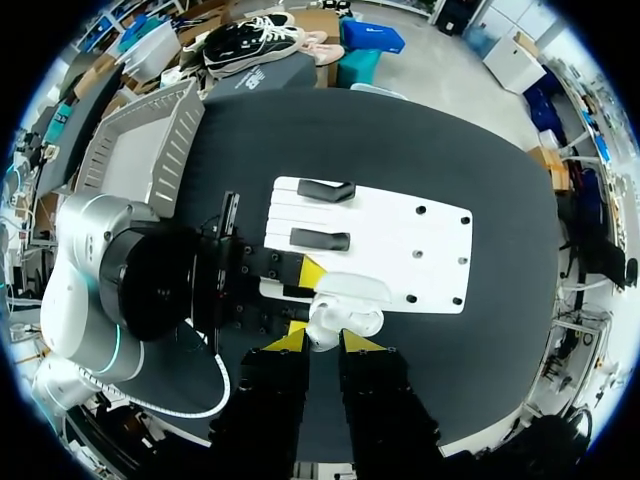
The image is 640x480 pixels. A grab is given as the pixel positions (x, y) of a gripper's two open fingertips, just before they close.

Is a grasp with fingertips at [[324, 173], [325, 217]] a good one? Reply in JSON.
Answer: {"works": true}

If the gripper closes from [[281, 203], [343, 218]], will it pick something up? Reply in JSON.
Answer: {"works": false, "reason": "slips"}

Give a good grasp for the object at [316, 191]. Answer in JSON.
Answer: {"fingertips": [[323, 210], [327, 179]]}

